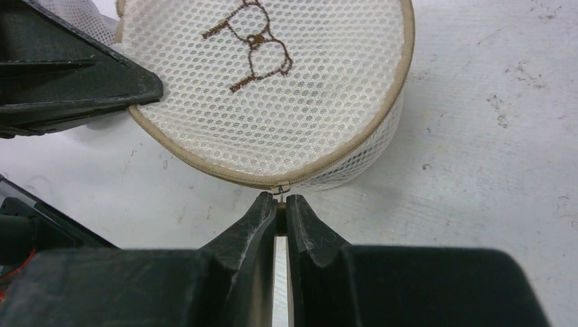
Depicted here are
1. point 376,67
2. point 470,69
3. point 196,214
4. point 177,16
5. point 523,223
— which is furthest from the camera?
point 196,214

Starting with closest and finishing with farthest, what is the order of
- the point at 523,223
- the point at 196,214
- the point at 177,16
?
1. the point at 177,16
2. the point at 523,223
3. the point at 196,214

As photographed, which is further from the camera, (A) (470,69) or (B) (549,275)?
(A) (470,69)

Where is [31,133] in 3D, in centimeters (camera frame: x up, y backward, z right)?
(1.7, -17.0, -14.8)

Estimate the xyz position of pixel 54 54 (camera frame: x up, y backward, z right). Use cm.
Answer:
(5.6, -15.0, -12.0)

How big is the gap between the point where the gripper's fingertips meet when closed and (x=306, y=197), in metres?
0.121

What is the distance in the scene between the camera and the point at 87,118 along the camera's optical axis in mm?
167

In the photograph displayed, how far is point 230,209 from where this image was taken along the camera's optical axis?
295 mm

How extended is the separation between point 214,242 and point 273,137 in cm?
7.6

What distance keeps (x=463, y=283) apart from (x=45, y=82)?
0.629 ft

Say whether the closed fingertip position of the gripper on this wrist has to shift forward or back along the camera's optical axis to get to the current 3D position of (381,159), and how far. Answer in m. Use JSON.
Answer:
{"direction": "forward", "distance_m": 0.101}

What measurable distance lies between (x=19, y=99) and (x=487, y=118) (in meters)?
0.299

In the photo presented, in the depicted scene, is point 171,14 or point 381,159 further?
point 381,159

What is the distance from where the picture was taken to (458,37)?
25.2cm

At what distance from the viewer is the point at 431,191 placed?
0.228 metres

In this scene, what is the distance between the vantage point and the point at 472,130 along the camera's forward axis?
0.228m

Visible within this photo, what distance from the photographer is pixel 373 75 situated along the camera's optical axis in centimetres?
14.4

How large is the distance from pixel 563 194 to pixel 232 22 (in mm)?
239

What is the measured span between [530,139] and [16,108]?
313 mm

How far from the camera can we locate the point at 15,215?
1.386ft

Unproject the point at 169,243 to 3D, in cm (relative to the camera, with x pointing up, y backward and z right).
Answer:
(-8.6, -31.5, -12.6)

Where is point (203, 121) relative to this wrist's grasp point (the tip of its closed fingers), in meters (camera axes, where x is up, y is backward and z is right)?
(0.041, -0.010, -0.042)

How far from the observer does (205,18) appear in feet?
0.548

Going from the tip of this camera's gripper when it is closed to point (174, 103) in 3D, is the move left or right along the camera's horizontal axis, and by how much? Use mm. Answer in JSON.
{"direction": "left", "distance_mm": 59}

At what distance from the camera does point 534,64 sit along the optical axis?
0.733ft

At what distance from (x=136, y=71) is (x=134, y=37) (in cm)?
2.4

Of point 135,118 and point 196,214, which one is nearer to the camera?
point 135,118
